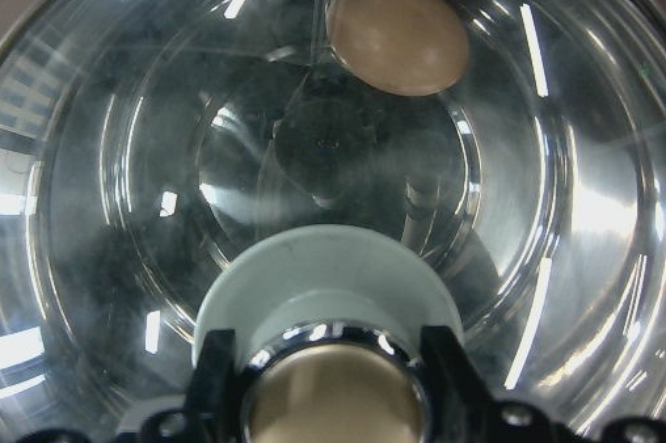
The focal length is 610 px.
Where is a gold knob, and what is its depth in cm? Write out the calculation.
Pixel: (333, 416)
Endpoints: (248, 395), (416, 395)
Size in pixels = 416 - 248 = 168 px
Actual size ~ 3.5 cm
Depth = focal length * actual size / size in pixels = 610 * 3.5 / 168 = 12.7 cm
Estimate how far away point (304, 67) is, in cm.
25.3
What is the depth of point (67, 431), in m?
0.106
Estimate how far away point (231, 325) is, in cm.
14.8
